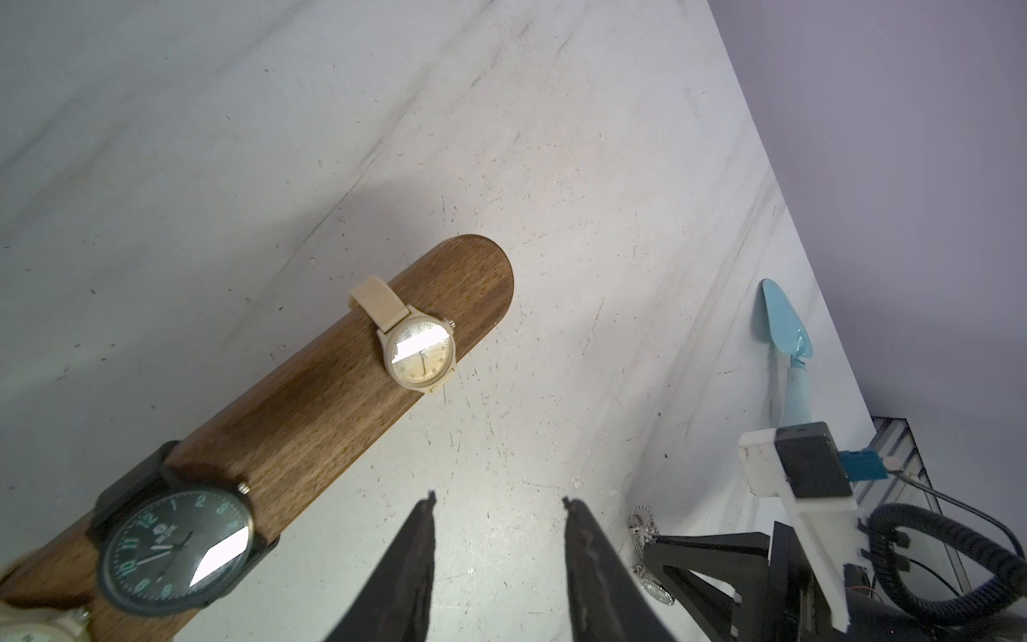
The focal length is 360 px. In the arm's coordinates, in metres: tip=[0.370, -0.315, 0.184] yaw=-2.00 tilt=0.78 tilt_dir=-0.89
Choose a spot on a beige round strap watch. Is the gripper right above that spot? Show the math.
Beige round strap watch: pixel (420, 348)
Where the gripper would land: (408, 447)
Error right in the picture ≈ -0.011 m (as if seen from straight overhead; perspective puts the point's pixel right of the landing spot)
Error up in the picture ≈ 0.051 m
Picture right, in the arm's axes = (cos(yaw), sin(yaw)) = (cos(-2.00), sin(-2.00)) = (-0.416, -0.909)
Picture up, in the arm's axes = (-sin(yaw), cos(yaw)) = (0.909, -0.416)
Move = error right × picture right + error up × picture up = -0.011 × (-0.416, -0.909) + 0.051 × (0.909, -0.416) = (0.051, -0.011) m
Target = tip + move = (0.370, -0.315) + (0.051, -0.011) = (0.421, -0.326) m
Distance to move = √(0.051² + (-0.011)²) = 0.052 m
Lined up (within 0.02 m)? 0.052 ≥ 0.02, so no
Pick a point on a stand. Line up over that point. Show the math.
Stand: pixel (311, 411)
Where the gripper would land: (408, 447)
Error right in the picture ≈ -0.053 m
Error up in the picture ≈ 0.025 m
Picture right, in the arm's axes = (cos(yaw), sin(yaw)) = (cos(-2.00), sin(-2.00)) = (-0.416, -0.909)
Picture up, in the arm's axes = (-sin(yaw), cos(yaw)) = (0.909, -0.416)
Move = error right × picture right + error up × picture up = -0.053 × (-0.416, -0.909) + 0.025 × (0.909, -0.416) = (0.045, 0.038) m
Target = tip + move = (0.370, -0.315) + (0.045, 0.038) = (0.415, -0.277) m
Distance to move = √(0.045² + 0.038²) = 0.059 m
Already lined up (within 0.02 m)? 0.059 ≥ 0.02, so no
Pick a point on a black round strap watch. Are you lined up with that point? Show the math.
Black round strap watch: pixel (171, 551)
Where the gripper would land: (408, 447)
Error right in the picture ≈ -0.090 m
Error up in the picture ≈ -0.016 m
Picture right, in the arm's axes = (cos(yaw), sin(yaw)) = (cos(-2.00), sin(-2.00)) = (-0.416, -0.909)
Picture up, in the arm's axes = (-sin(yaw), cos(yaw)) = (0.909, -0.416)
Move = error right × picture right + error up × picture up = -0.090 × (-0.416, -0.909) + (-0.016) × (0.909, -0.416) = (0.023, 0.088) m
Target = tip + move = (0.370, -0.315) + (0.023, 0.088) = (0.393, -0.227) m
Distance to move = √(0.023² + 0.088²) = 0.091 m
Lined up (within 0.02 m)? 0.091 ≥ 0.02, so no
